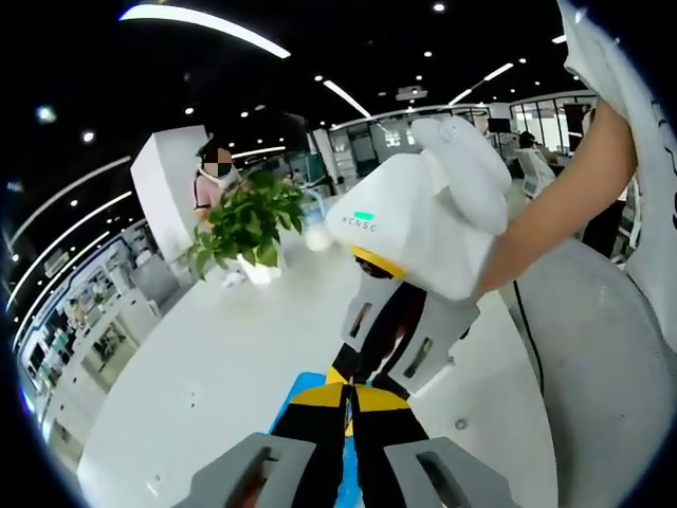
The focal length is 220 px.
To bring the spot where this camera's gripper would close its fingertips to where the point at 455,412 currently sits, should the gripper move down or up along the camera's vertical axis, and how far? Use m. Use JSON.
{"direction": "down", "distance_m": 0.113}

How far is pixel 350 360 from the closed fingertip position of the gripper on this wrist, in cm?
3.4

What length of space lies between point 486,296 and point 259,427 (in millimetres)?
452

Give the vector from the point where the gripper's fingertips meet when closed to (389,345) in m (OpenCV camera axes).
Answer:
(0.023, -0.010, 0.034)

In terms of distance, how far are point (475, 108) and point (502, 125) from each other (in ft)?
6.00

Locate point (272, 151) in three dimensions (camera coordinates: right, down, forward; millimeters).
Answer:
(-2018, -3119, 4780)

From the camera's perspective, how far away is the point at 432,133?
0.244 feet

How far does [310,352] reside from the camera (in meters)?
0.38

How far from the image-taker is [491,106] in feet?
12.99

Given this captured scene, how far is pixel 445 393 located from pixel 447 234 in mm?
256

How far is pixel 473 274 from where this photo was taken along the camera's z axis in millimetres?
86

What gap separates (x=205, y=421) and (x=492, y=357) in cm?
49.3

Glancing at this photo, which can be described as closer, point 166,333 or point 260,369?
point 260,369

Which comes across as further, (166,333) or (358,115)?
(358,115)

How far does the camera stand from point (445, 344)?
11.5 centimetres

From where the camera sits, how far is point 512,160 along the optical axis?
347.5 cm

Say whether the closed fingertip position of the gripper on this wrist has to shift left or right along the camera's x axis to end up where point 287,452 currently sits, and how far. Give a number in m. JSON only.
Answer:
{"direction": "left", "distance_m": 0.022}

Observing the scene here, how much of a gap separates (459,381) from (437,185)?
10.93 inches

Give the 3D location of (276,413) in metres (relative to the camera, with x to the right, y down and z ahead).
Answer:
(-0.116, 0.212, 0.284)

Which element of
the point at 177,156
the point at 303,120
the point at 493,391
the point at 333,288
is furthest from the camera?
the point at 177,156

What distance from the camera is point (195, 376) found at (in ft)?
1.26

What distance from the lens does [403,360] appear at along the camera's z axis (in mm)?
126

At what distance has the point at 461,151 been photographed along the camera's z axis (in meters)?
0.07

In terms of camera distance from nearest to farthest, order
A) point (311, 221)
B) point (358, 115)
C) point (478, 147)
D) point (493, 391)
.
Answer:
point (478, 147) → point (493, 391) → point (311, 221) → point (358, 115)

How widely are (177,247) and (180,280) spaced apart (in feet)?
2.64

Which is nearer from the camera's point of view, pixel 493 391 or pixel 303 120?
pixel 493 391

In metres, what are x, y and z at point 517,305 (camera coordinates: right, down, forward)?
(0.303, 0.055, 0.327)
